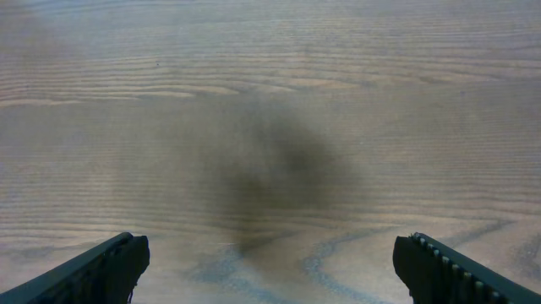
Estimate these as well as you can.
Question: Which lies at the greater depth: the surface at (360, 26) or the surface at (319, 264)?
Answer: The surface at (360, 26)

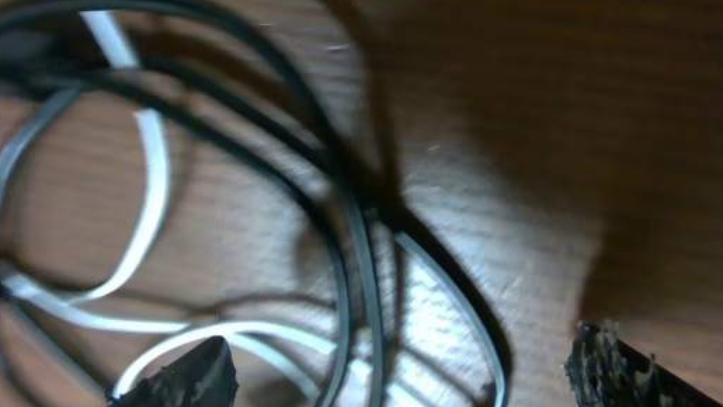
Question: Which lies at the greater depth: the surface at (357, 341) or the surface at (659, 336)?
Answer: The surface at (357, 341)

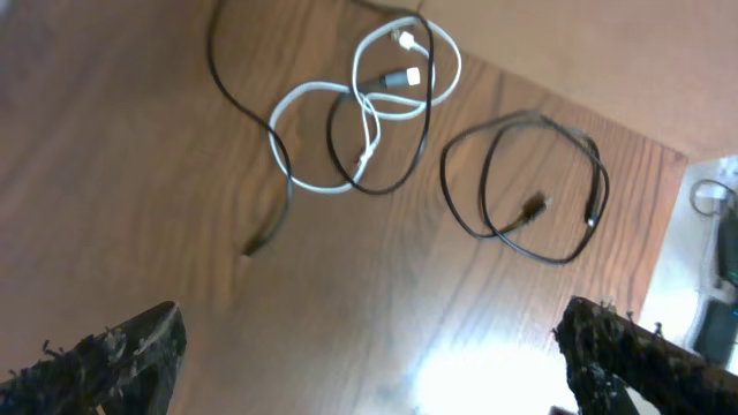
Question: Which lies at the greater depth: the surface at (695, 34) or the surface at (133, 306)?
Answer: The surface at (133, 306)

